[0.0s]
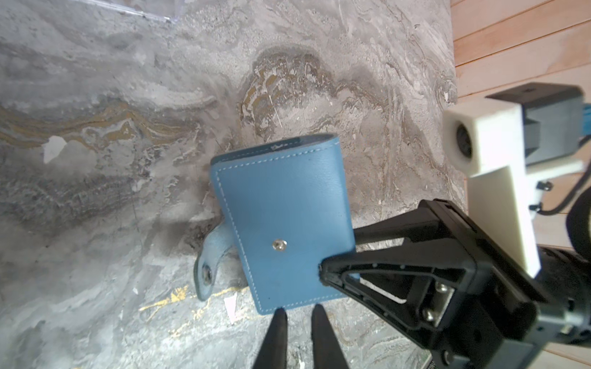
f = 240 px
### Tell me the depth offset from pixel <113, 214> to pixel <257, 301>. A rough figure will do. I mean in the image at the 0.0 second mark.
Approximately 3 cm

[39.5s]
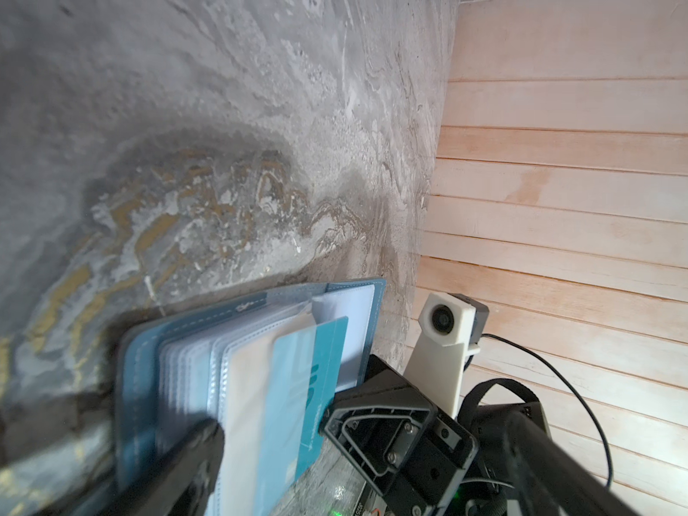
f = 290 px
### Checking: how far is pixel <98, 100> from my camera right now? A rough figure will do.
Approximately 7 cm

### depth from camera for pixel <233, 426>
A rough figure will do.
Approximately 10 cm

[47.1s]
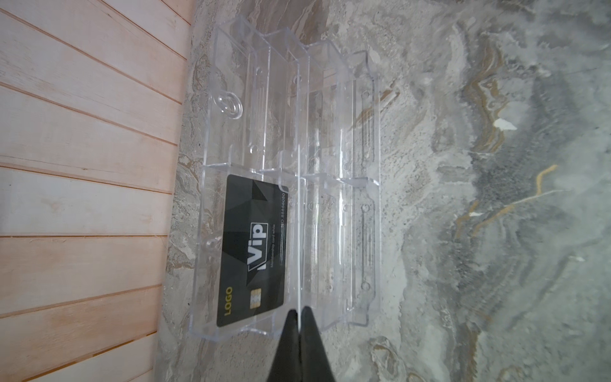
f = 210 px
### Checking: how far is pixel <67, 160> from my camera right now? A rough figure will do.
Approximately 25 cm

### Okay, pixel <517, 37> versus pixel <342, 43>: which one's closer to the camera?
Pixel <517, 37>

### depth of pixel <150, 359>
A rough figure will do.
Approximately 32 cm

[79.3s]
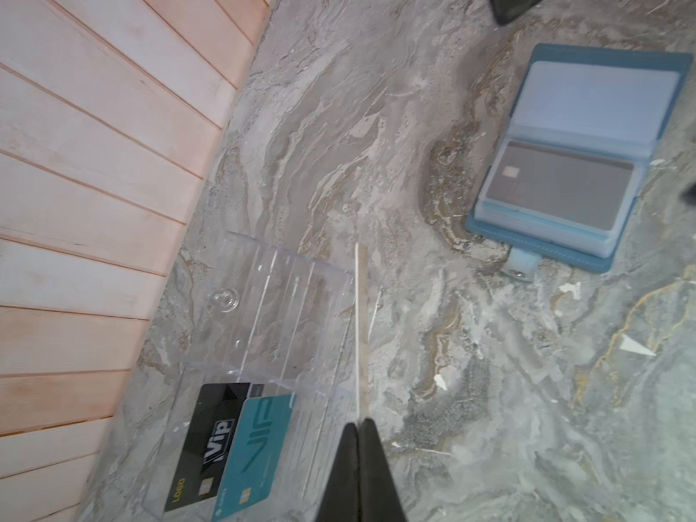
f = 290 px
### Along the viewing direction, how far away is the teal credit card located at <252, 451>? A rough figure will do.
Approximately 23 cm

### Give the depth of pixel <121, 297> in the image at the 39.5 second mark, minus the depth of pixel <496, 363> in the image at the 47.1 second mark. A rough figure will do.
-6 cm

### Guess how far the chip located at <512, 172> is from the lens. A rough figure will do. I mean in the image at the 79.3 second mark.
Approximately 23 cm

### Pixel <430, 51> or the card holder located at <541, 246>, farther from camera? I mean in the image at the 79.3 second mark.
Pixel <430, 51>

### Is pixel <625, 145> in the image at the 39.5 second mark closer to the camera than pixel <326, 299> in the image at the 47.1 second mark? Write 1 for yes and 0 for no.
0

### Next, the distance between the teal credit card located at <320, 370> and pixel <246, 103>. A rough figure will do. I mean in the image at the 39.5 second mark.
Approximately 12 cm

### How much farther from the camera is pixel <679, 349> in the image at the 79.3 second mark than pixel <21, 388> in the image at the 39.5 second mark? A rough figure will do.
11 cm

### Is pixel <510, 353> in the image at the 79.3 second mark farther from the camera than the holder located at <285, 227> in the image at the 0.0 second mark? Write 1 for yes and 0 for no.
1

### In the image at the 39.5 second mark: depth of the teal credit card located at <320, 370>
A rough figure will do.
Approximately 15 cm

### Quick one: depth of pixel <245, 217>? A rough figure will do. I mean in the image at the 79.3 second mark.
Approximately 37 cm

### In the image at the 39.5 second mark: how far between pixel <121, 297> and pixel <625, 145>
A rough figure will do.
Approximately 66 cm

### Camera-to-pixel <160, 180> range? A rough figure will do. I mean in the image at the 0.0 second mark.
Approximately 15 cm

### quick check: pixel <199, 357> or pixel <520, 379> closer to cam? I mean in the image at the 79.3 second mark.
Pixel <520, 379>

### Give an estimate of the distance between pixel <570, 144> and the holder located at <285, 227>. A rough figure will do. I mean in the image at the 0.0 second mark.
Approximately 14 cm

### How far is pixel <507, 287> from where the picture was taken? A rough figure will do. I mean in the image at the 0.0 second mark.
Approximately 12 cm

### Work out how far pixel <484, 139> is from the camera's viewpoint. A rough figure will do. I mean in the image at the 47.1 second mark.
Approximately 16 cm

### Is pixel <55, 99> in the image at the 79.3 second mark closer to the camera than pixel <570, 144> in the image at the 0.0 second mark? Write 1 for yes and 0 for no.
0

